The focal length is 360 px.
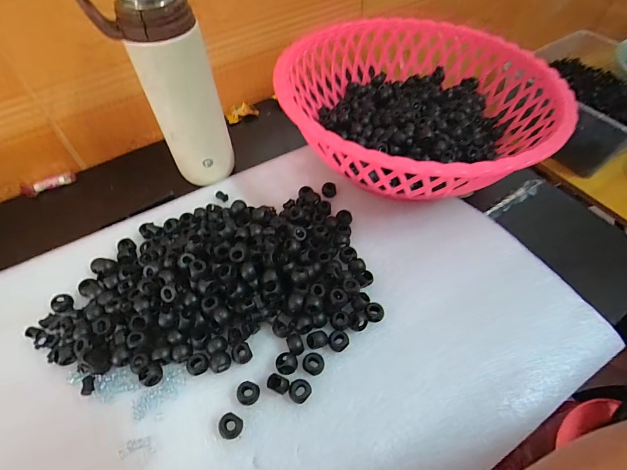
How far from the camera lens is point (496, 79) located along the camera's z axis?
18.01 inches

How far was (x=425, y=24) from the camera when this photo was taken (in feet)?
1.584

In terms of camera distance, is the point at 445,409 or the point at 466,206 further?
the point at 466,206

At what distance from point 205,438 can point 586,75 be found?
44.95 inches

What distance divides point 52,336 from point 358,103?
0.414 meters

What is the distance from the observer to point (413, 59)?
19.77 inches

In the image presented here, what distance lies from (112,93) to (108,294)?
24.7cm

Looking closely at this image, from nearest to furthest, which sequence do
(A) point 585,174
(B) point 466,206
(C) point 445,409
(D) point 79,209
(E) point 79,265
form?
(C) point 445,409
(E) point 79,265
(B) point 466,206
(D) point 79,209
(A) point 585,174

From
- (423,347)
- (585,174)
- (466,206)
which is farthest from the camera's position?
(585,174)

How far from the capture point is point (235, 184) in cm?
43.7

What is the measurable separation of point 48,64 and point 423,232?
0.432m

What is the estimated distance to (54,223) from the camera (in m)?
0.452

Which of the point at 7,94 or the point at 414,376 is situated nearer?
the point at 414,376

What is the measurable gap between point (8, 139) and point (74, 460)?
0.351 meters

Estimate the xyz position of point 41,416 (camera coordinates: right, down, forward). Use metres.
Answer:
(-0.209, 0.140, 0.275)

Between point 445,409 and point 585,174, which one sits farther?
point 585,174

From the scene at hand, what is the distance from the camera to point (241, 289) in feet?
1.048

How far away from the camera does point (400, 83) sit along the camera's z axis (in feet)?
1.673

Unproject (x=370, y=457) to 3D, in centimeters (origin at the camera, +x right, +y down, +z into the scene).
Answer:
(4.2, 16.4, 26.4)

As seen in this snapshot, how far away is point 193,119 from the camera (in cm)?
36.8

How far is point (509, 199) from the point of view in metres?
0.418

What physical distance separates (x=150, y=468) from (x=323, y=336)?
0.158 metres

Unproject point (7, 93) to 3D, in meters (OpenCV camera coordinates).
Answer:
(-0.322, -0.149, 0.378)
